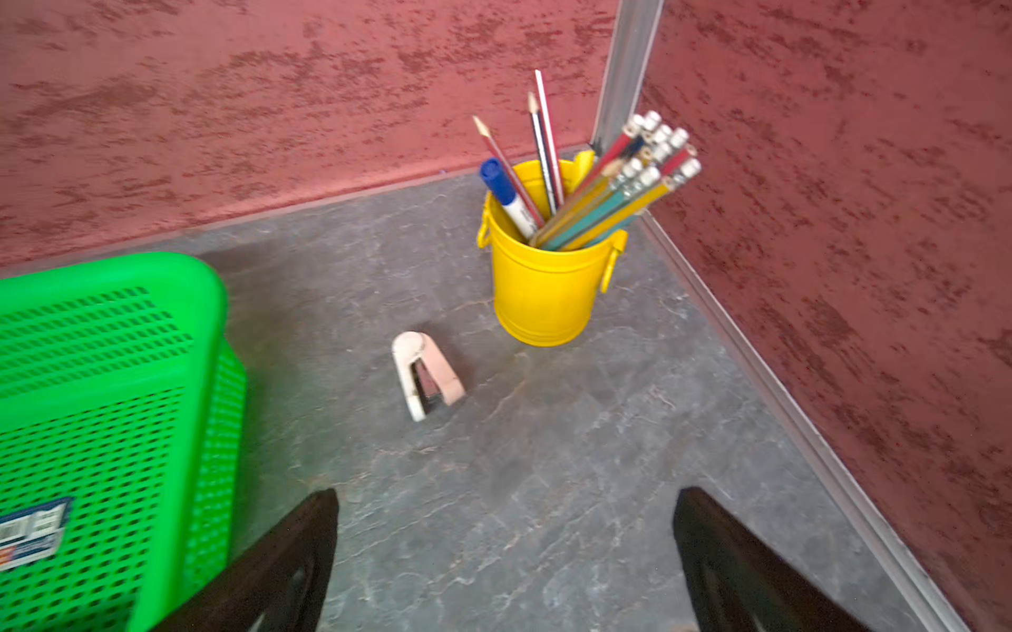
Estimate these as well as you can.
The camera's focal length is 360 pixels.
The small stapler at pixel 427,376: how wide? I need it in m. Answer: 0.038 m
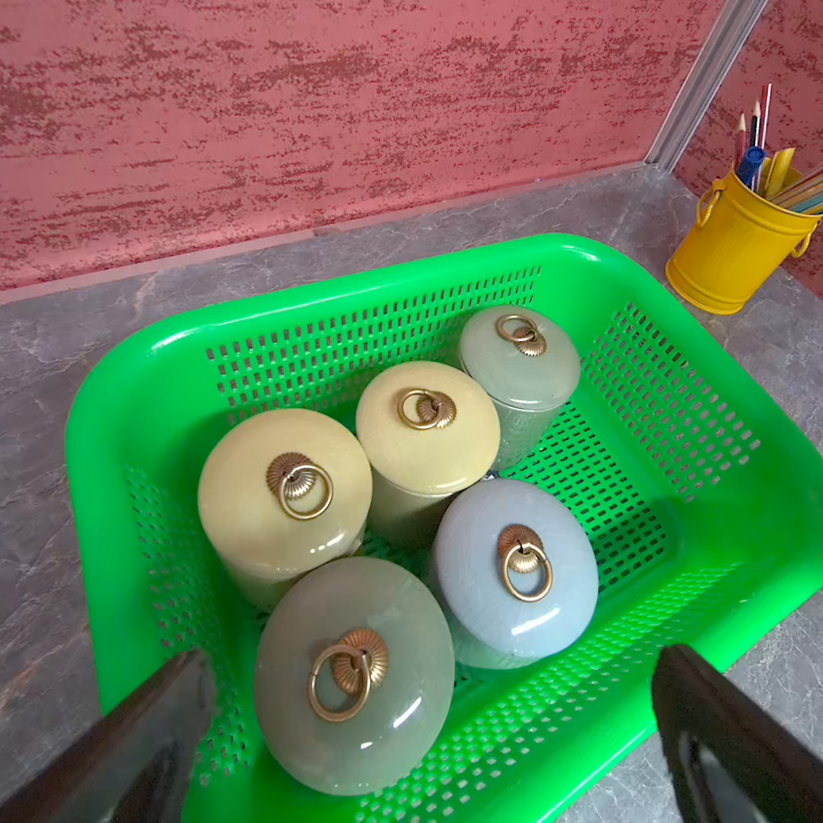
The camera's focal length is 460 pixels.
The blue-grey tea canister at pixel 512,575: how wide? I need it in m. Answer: 0.080 m
